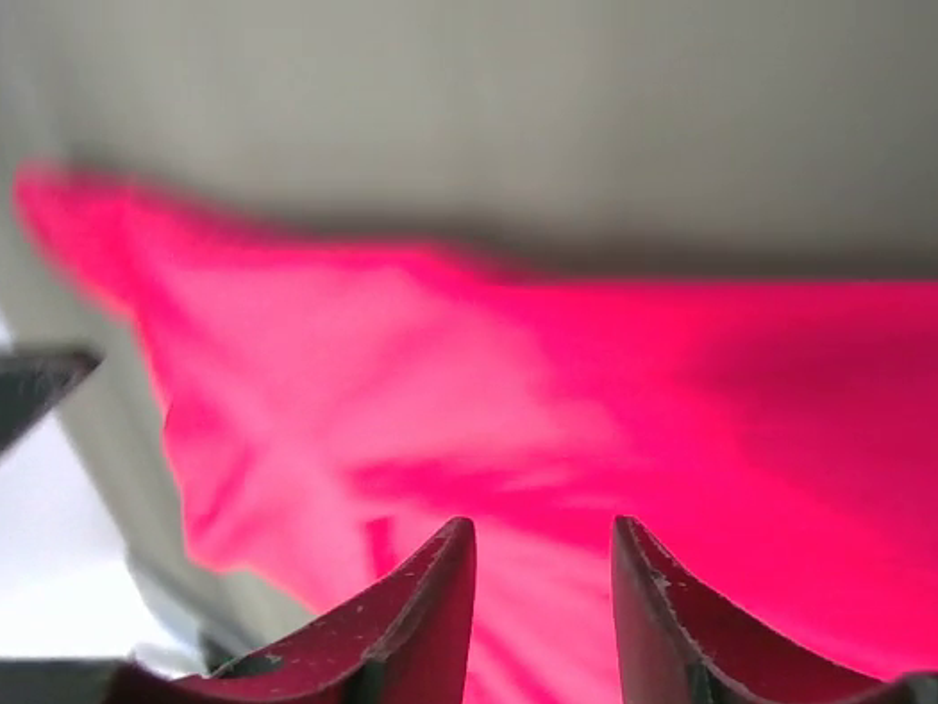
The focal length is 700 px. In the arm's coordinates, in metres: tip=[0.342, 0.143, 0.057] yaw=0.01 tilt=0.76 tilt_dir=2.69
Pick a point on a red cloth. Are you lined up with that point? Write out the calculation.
Red cloth: at (703, 411)
Going straight down, the gripper lands at: (636, 459)
Offset right in the image ≈ 0.015 m
Offset up in the image ≈ 0.020 m
Image right, in the arm's axes = (cos(yaw), sin(yaw)) = (cos(0.01), sin(0.01)) = (1.000, 0.010)
Image up, in the arm's axes = (-sin(yaw), cos(yaw)) = (-0.010, 1.000)
Move = offset right × image right + offset up × image up = 0.015 × (1.000, 0.010) + 0.020 × (-0.010, 1.000) = (0.015, 0.020) m
Goal = tip + move = (0.342, 0.143) + (0.015, 0.020) = (0.357, 0.163) m
Distance to move = √(0.015² + 0.020²) = 0.025 m
Lined up (within 0.02 m)? 0.025 ≥ 0.02, so no
